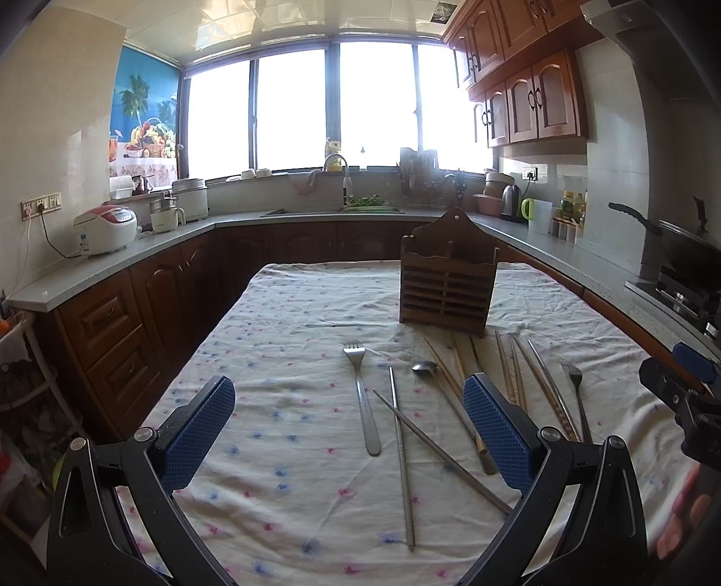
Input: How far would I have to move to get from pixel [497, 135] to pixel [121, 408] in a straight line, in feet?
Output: 7.7
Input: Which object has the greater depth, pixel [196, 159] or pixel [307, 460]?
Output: pixel [196, 159]
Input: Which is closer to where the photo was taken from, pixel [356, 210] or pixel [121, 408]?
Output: pixel [121, 408]
